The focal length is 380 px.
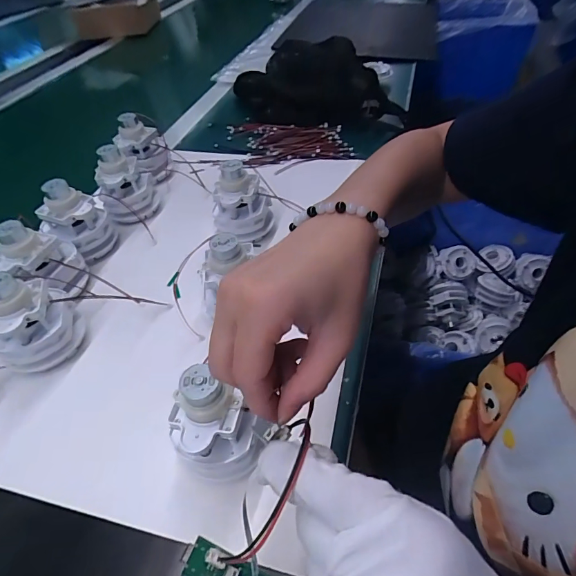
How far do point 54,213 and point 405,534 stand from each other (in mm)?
412

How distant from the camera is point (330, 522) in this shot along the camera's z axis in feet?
0.48

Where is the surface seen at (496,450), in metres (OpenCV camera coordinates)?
(0.153, 0.119, 0.281)

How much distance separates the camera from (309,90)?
61.4 centimetres

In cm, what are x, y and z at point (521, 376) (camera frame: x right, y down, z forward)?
(19.3, 7.3, 31.7)

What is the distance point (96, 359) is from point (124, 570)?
177 mm

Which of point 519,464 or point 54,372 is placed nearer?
point 519,464

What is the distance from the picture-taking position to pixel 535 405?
25.8 cm

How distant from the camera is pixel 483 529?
28.1 centimetres

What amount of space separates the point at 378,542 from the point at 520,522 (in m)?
0.19

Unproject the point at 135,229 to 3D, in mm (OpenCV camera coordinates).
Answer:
(-184, -71, 464)

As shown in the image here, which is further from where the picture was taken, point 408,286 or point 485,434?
point 408,286

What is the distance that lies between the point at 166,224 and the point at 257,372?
409 millimetres

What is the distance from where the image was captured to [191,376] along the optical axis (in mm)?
230

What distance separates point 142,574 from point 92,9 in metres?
1.30

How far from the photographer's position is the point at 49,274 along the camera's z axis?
0.36 meters

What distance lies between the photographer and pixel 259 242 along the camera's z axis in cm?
43.7

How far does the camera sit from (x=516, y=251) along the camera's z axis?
0.82m

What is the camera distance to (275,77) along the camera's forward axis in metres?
0.63

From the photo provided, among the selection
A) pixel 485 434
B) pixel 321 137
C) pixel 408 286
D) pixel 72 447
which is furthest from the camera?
pixel 408 286

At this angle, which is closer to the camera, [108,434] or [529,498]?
[529,498]

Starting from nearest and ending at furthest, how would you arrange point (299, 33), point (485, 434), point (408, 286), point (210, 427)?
1. point (210, 427)
2. point (485, 434)
3. point (408, 286)
4. point (299, 33)

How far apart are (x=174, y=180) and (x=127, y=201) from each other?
0.08m
